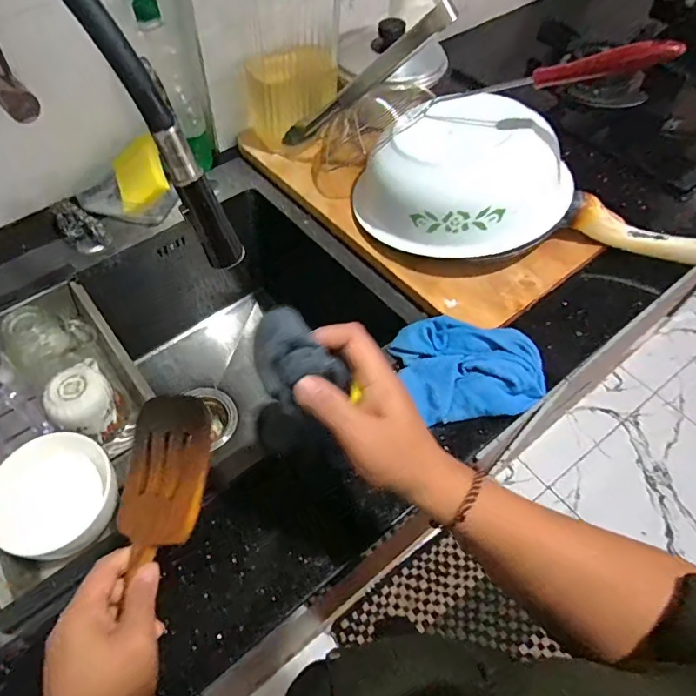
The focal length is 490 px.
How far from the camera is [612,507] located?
1371 millimetres

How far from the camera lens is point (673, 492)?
1403 mm

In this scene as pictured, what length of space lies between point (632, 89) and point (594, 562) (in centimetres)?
82.4

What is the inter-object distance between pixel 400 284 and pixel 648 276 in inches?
12.86

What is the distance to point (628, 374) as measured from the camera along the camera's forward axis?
1607 mm

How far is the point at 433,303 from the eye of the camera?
583mm

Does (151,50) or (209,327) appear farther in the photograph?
(209,327)

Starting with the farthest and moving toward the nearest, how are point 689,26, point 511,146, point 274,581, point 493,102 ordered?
point 689,26 → point 493,102 → point 511,146 → point 274,581

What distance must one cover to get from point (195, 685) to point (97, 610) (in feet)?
0.454

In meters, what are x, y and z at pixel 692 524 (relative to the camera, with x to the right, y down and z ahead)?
(0.869, 0.450, 1.356)

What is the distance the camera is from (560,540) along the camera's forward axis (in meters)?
0.350

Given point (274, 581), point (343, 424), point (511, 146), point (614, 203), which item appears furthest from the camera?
point (614, 203)

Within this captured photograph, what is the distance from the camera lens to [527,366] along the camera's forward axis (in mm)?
542

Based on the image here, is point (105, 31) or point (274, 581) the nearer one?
point (105, 31)

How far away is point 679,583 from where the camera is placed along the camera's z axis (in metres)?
0.333

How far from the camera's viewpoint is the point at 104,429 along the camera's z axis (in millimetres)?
523

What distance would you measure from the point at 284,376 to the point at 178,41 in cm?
55.0

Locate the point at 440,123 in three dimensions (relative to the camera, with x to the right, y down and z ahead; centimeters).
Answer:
(10.9, -27.1, 60.6)

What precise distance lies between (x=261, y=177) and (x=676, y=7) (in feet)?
3.278

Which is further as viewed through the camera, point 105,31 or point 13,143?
point 13,143

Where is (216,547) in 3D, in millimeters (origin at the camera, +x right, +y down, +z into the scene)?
(-120, 180, 438)

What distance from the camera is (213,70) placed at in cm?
66.2

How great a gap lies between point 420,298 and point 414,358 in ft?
0.283
